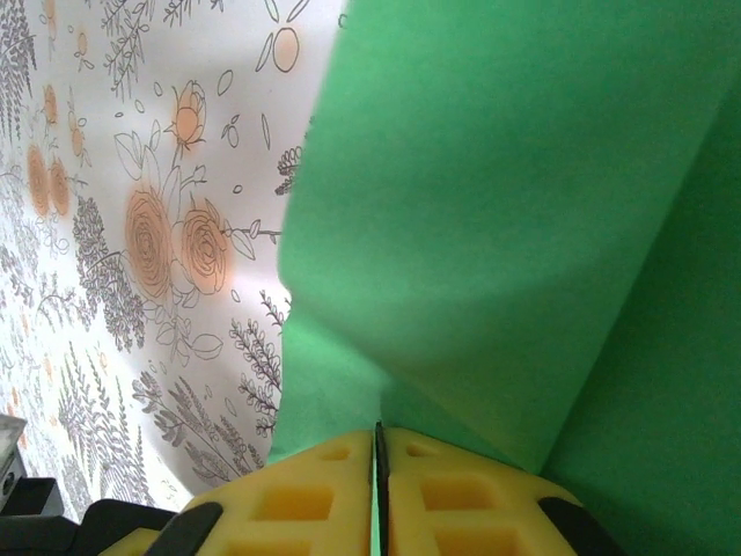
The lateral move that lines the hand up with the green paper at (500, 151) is 1.7 cm right.
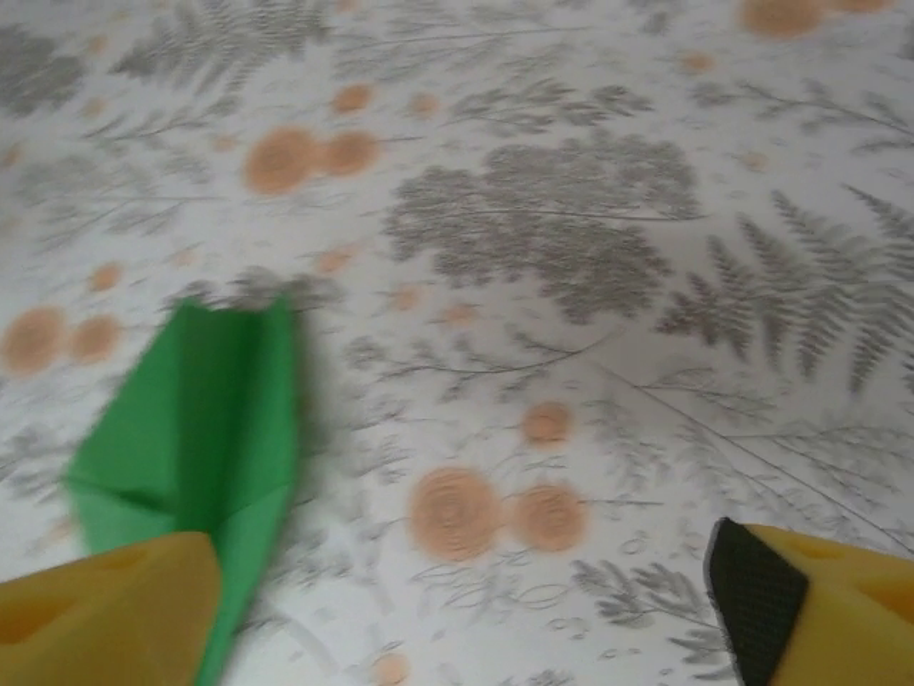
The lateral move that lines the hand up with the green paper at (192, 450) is 11.5 cm left.
